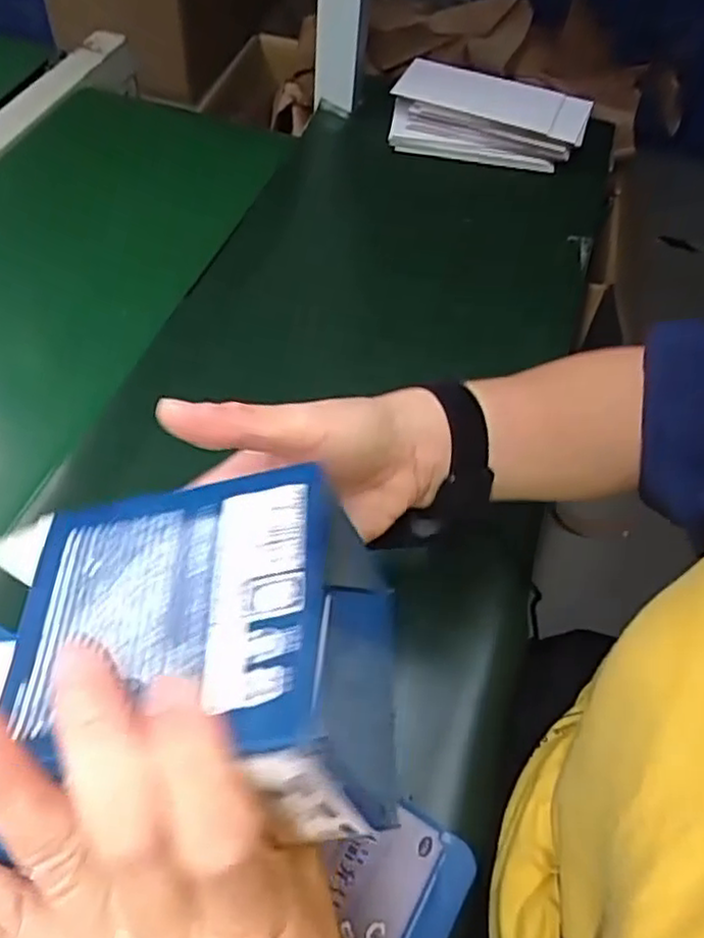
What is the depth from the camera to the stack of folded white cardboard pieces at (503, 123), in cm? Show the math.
Opposite edges: (390, 93), (583, 140)
True span across the view ≈ 20.4 cm
Span in the image = √((583 − 390)² + (140 − 93)²) = 199 px
Focal length ≈ 710 px
Distance from the camera = focal length × true span / span in the image = 710 × 20.4 / 199 = 72.8 cm
